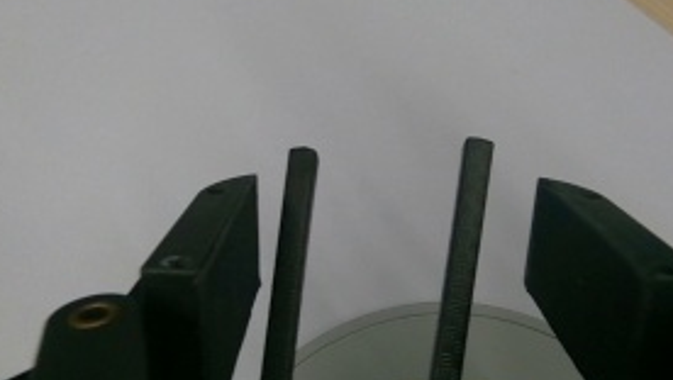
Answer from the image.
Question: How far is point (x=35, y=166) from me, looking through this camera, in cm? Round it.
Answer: Approximately 20 cm.

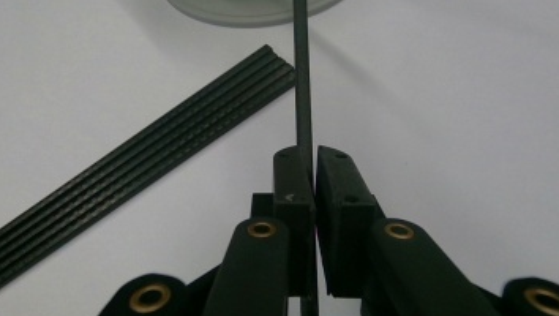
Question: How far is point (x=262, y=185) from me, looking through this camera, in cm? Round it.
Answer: Approximately 17 cm.

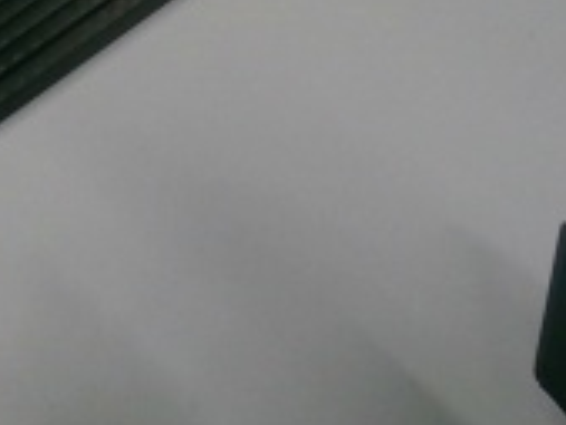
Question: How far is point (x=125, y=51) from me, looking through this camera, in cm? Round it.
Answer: Approximately 16 cm.

